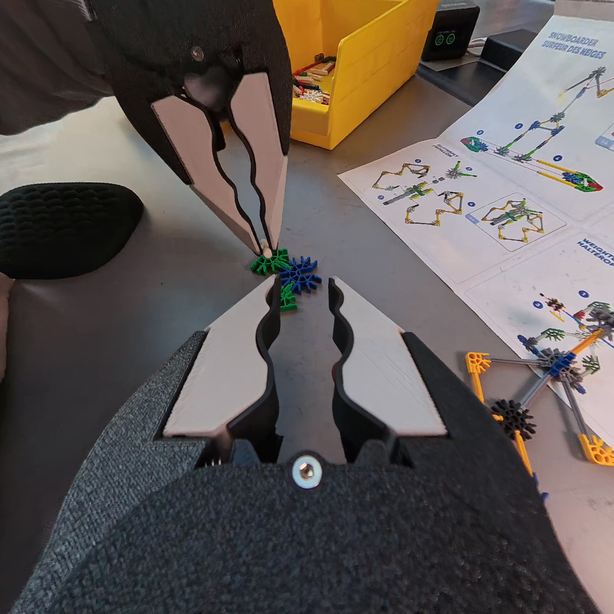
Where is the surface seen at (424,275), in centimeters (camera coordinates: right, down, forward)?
(10.0, -2.7, 21.9)

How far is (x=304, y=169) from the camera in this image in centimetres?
31.0

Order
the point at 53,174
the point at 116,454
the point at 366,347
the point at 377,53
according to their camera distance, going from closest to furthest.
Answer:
1. the point at 116,454
2. the point at 366,347
3. the point at 377,53
4. the point at 53,174

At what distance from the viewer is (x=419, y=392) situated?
73mm

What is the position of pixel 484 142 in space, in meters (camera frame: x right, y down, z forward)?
(0.204, -0.189, 0.296)

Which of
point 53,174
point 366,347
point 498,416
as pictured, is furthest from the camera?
point 53,174

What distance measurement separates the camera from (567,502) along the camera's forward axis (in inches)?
5.38

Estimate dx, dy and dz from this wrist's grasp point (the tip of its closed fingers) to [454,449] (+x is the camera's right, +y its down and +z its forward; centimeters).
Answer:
(3.4, 4.8, -9.3)

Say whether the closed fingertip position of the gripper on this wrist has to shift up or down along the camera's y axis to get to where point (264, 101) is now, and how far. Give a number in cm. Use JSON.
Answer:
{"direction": "up", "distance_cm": 10.3}

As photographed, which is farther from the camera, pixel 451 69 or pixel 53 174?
pixel 451 69

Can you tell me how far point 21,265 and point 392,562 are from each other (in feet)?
1.130

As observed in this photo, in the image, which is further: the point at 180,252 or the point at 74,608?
the point at 180,252

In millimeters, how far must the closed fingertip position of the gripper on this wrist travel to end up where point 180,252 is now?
164

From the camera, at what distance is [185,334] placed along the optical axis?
205 millimetres

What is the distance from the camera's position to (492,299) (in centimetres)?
20.3

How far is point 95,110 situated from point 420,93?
538 mm

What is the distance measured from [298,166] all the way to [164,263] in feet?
0.639

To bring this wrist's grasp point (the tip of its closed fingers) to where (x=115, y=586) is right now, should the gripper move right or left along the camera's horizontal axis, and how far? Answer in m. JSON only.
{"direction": "left", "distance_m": 0.029}

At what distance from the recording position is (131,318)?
21.6 cm

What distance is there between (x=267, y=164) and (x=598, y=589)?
0.277m

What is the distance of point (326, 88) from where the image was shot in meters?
0.411

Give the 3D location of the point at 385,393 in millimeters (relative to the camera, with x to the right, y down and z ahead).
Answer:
(22, 24, 73)

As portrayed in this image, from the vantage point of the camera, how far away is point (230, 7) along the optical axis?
0.122 metres

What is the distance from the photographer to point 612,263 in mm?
211

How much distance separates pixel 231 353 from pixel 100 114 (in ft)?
1.916

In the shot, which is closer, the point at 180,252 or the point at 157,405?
the point at 157,405

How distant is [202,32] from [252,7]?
27 millimetres
